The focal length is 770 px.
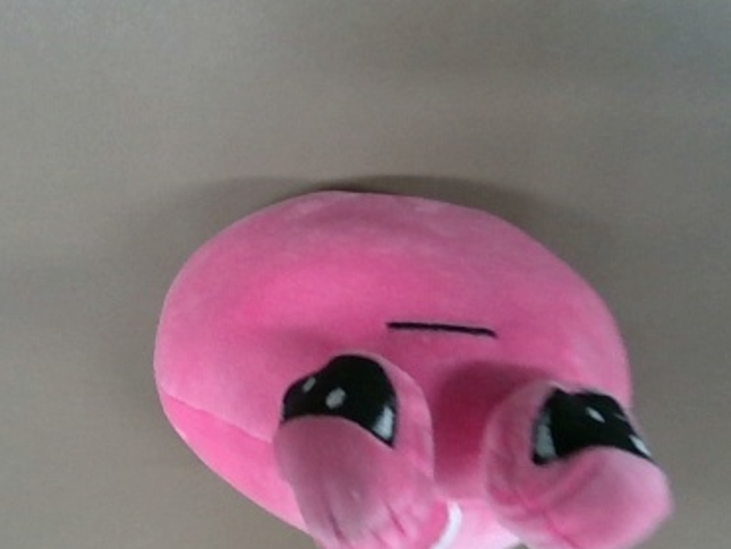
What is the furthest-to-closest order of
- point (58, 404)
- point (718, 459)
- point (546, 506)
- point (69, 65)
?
point (718, 459)
point (58, 404)
point (69, 65)
point (546, 506)

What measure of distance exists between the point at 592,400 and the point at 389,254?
81mm

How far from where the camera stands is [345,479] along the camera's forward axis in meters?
0.187

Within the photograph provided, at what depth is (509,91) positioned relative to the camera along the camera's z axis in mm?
348

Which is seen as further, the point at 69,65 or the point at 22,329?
the point at 22,329

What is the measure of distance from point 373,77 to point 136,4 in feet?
0.343

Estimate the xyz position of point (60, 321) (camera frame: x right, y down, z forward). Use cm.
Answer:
(-15.2, 2.4, 37.4)

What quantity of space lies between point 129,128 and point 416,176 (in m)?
0.132

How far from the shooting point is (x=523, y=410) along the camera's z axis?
21.6cm

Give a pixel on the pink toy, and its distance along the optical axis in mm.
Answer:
[389,382], 209 mm

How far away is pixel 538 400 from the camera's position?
21.7cm

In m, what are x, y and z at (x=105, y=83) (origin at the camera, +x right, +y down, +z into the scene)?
(-0.114, -0.083, 0.337)

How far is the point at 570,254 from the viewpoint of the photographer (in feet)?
1.234

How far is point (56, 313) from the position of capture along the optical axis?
0.373 meters

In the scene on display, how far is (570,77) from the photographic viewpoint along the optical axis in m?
0.348

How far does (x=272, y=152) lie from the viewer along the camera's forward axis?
0.351 m

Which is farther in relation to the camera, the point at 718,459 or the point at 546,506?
the point at 718,459

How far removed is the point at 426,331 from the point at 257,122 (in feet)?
0.498
